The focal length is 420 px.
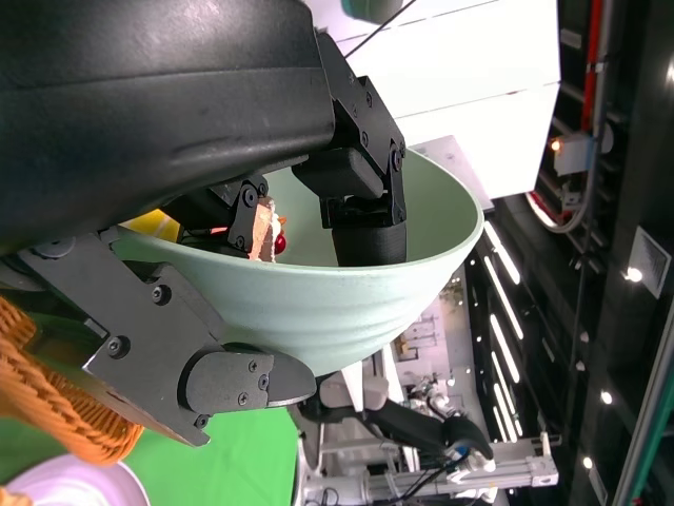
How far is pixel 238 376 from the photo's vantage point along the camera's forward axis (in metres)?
0.109

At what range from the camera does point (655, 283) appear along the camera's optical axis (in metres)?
3.461

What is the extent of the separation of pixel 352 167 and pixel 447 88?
177.1cm

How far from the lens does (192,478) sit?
1.493ft

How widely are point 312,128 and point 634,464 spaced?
5.326 metres

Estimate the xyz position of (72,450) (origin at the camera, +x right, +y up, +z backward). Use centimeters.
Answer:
(-15.6, -11.2, -23.2)

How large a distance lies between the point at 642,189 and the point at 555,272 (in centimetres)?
161.5

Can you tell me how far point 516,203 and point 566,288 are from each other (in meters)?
1.412

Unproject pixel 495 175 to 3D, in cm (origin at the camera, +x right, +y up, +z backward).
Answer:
(76.4, 39.8, -207.4)

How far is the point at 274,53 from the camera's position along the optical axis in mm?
86

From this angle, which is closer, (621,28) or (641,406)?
(621,28)

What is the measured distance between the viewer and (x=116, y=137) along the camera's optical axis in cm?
6.4

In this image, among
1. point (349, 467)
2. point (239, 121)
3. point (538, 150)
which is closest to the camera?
point (239, 121)

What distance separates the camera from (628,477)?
4145mm

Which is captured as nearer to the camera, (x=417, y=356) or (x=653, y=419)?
(x=653, y=419)

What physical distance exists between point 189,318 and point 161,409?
0.068 feet

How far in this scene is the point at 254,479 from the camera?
595 millimetres

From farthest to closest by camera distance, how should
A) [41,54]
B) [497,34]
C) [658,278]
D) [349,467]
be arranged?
[658,278]
[349,467]
[497,34]
[41,54]

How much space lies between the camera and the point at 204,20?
0.244 feet

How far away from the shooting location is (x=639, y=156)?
351.8 cm

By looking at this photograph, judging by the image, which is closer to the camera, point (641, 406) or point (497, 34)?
point (497, 34)

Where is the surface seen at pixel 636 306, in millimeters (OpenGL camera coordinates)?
(2751, -489, -3819)

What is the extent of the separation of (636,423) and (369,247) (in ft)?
16.313
